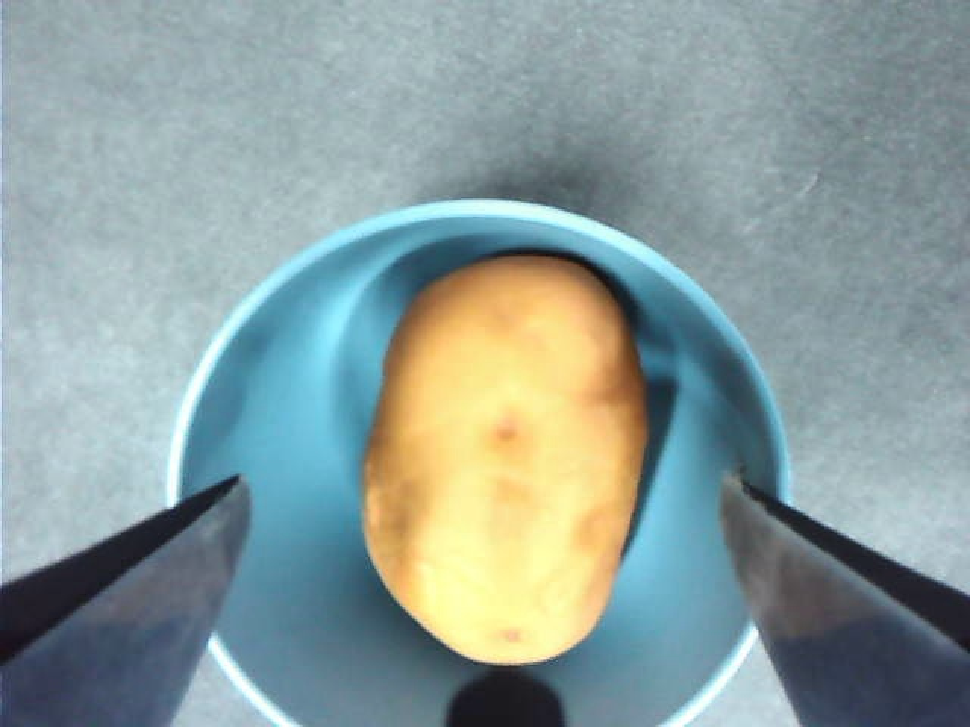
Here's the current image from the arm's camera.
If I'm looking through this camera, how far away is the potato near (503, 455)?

127mm

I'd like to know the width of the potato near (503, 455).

56mm

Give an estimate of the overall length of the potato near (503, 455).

87mm

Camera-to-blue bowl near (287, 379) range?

154mm

